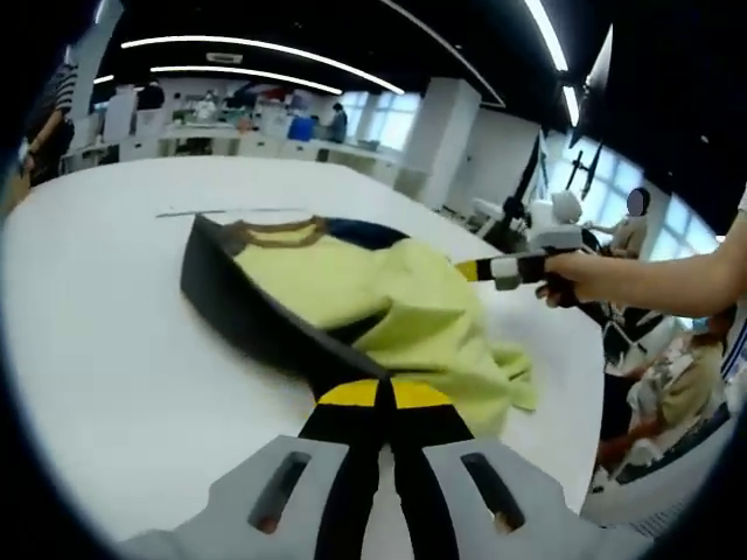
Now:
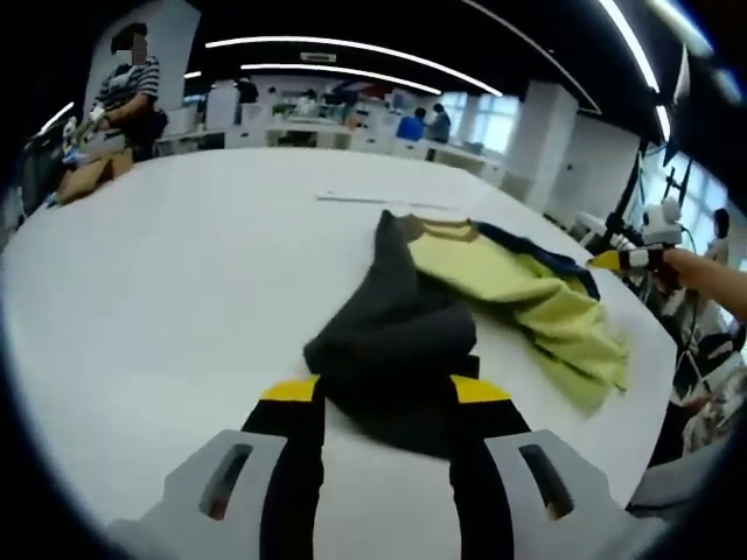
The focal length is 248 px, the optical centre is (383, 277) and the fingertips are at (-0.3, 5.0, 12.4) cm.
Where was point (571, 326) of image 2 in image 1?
[421, 353]
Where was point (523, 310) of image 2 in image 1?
[355, 338]
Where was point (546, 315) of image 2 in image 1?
[381, 343]
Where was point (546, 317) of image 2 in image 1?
[383, 345]
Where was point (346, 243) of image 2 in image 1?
[167, 261]
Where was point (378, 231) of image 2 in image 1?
[188, 247]
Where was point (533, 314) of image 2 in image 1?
[365, 343]
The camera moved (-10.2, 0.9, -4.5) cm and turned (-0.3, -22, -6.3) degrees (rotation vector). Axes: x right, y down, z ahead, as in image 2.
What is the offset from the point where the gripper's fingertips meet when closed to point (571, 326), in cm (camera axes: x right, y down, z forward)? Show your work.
In image 1: (421, 353)
Lens distortion: too large to triangulate
Depth by eye: about 18.1 cm
Right of the camera: about 17.7 cm
Down from the camera: about 4.6 cm
From the fingertips = (right, down, depth) - fingertips = (17.7, 4.6, 18.1) - (-0.3, 5.0, 12.4) = (18.0, -0.4, 5.7) cm
Is that point where the fingertips would close? no
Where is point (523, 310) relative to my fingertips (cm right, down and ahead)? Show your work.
In image 1: (355, 338)
Lens distortion: too large to triangulate
Depth by eye: about 21.8 cm
Right of the camera: about 14.0 cm
Down from the camera: about 3.4 cm
From the fingertips = (right, down, depth) - fingertips = (14.0, 3.4, 21.8) - (-0.3, 5.0, 12.4) = (14.3, -1.6, 9.4) cm
Is that point where the fingertips would close? no
